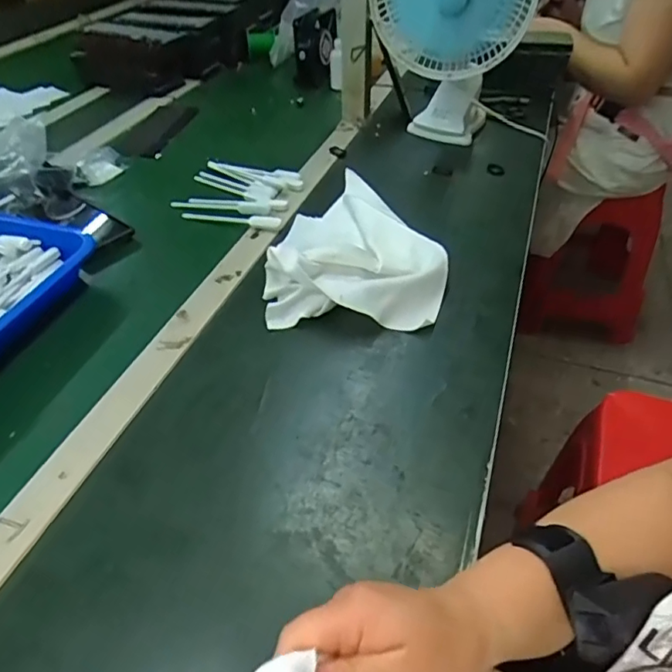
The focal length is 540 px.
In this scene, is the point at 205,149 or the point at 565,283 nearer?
the point at 205,149

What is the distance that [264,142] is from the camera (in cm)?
94.3

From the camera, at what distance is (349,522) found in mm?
390

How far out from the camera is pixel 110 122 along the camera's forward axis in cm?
99.8

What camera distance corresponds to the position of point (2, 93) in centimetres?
111.1

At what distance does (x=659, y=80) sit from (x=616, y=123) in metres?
0.105

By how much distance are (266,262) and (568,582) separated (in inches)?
16.55

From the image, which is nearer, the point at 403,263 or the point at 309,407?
the point at 309,407

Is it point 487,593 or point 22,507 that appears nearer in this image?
point 487,593

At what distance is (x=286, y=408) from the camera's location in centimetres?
47.0

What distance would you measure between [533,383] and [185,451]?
52.10 inches

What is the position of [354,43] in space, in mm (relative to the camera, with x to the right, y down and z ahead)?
(30, -486, 901)

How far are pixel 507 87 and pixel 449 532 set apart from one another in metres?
0.889

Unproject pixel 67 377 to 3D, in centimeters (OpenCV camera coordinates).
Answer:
(-30.9, 4.8, 62.5)

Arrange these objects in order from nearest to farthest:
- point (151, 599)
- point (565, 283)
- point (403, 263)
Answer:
point (151, 599) < point (403, 263) < point (565, 283)

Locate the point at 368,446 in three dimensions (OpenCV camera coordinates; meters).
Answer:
(0.026, 0.090, 0.440)

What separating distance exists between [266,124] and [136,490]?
0.765 metres

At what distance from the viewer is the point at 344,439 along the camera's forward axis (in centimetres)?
44.4

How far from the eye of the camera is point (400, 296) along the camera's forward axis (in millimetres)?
542

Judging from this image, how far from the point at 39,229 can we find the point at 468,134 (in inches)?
25.32

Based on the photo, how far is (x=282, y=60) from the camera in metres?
1.193

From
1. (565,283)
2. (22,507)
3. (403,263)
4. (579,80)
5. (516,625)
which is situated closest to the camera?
(516,625)

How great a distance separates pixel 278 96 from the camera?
42.53 inches
